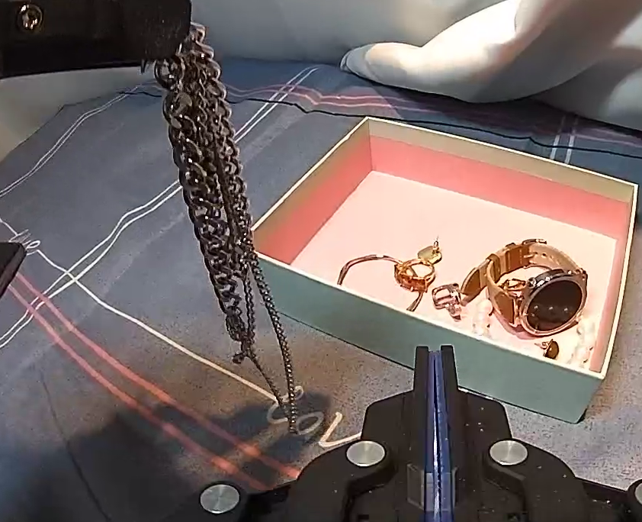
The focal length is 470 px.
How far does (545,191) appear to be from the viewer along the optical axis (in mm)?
282

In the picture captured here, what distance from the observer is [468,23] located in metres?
0.312

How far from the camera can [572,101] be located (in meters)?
0.349

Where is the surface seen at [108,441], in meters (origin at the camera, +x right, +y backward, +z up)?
(-0.122, -0.228, -0.098)

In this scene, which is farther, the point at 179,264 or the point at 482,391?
the point at 179,264

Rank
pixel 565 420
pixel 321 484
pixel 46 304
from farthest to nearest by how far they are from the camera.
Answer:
1. pixel 46 304
2. pixel 565 420
3. pixel 321 484

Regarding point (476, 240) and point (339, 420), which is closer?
point (339, 420)

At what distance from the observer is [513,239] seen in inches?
11.35

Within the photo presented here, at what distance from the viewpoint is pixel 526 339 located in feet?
0.773

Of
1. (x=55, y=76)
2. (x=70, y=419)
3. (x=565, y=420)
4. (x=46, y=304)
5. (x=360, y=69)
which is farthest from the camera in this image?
(x=55, y=76)

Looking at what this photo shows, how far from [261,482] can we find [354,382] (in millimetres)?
72

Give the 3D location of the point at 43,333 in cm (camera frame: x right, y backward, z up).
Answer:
(-20.8, -30.0, -5.4)

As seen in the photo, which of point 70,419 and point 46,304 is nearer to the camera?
point 70,419

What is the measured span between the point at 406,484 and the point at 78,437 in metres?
0.227

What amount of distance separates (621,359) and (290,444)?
0.177m

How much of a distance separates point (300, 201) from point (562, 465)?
240 millimetres

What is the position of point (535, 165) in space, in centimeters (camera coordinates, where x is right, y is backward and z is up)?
(13.6, -27.4, 6.2)

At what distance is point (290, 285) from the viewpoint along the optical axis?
247 millimetres

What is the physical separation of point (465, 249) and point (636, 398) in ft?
0.469

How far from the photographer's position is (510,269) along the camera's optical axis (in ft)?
0.883

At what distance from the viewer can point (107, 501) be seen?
0.201 m

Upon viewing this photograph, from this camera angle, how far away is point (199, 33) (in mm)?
99

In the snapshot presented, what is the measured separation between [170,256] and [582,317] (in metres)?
0.282
